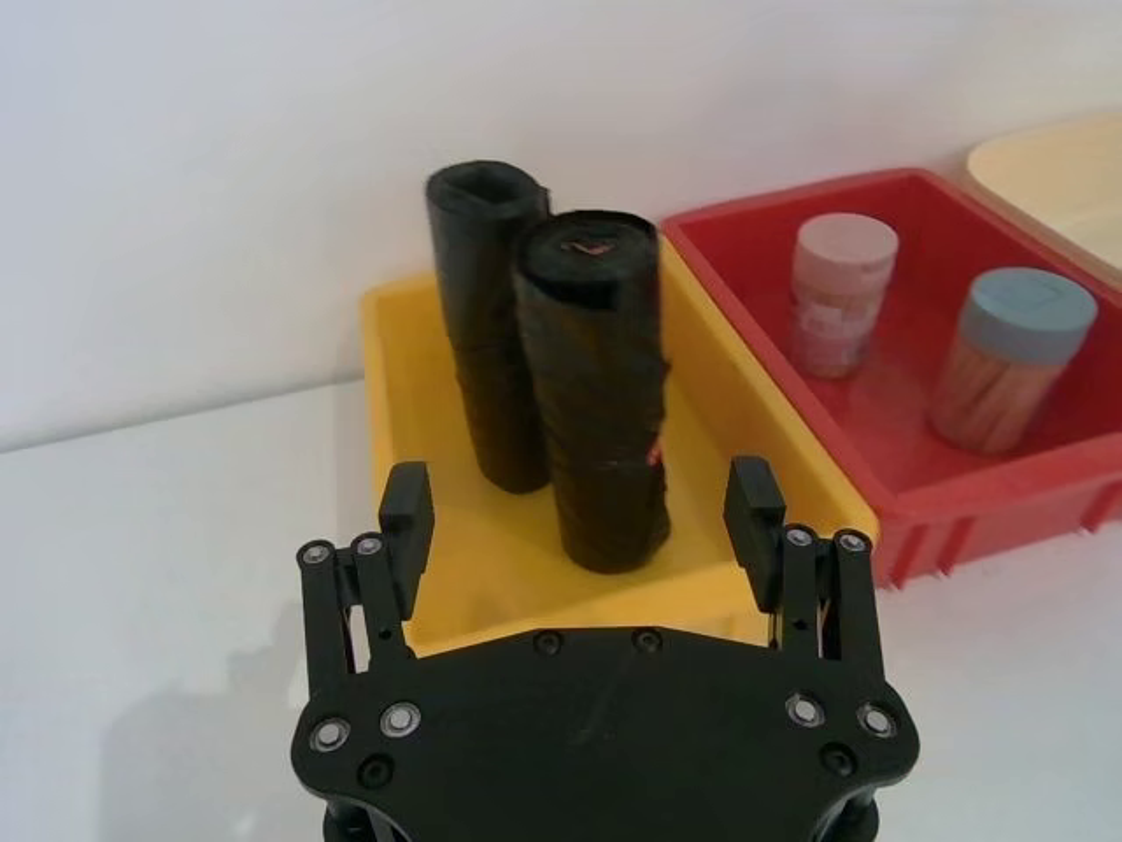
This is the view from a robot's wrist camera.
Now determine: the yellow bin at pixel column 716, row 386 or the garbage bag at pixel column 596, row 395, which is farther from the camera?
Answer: the yellow bin
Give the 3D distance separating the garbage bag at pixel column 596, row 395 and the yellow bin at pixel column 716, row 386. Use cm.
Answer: about 13.4cm
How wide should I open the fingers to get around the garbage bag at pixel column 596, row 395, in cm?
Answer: about 4.7cm
